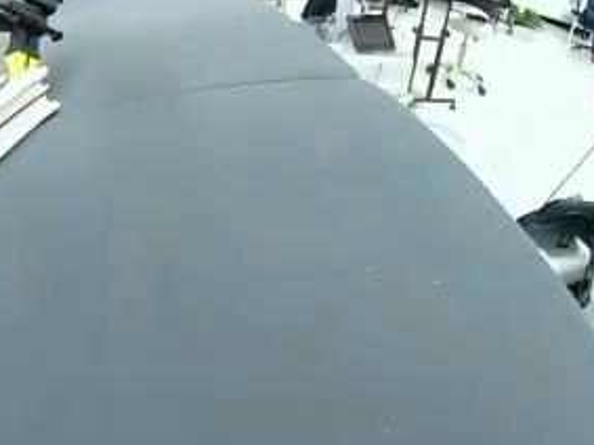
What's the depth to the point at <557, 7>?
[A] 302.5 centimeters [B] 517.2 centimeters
[B] 517.2 centimeters
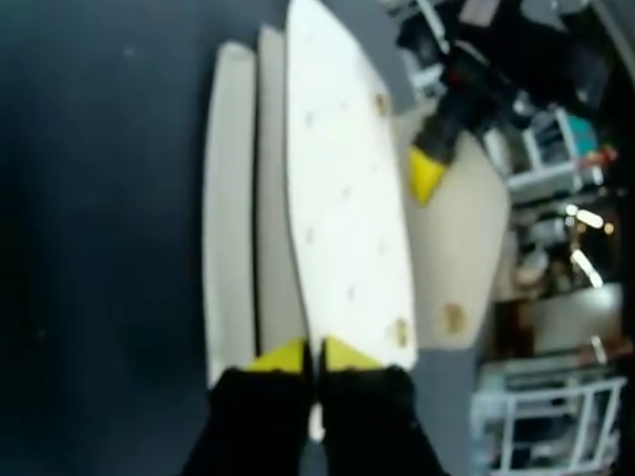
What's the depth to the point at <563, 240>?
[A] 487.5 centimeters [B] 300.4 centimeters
[B] 300.4 centimeters
